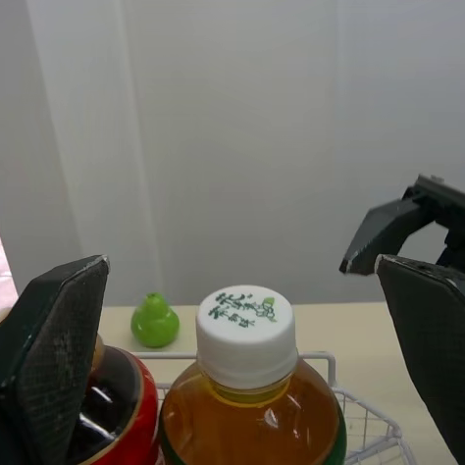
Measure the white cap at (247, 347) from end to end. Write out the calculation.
Physical size ~ 3.0 cm
Opposite edges: (244, 285), (249, 388)
Size in the image = sqrt((249 - 244)**2 + (388 - 285)**2) = 103 px
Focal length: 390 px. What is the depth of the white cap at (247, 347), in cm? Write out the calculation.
Distance = focal length * physical size / size in the image = 390 * 3.0 / 103 = 11.4 cm
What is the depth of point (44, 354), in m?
0.064
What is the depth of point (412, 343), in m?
0.085
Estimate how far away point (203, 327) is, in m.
0.111
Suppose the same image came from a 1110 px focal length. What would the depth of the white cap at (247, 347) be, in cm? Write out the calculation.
Distance = focal length * physical size / size in the image = 1110 * 3.0 / 103 = 32.3 cm
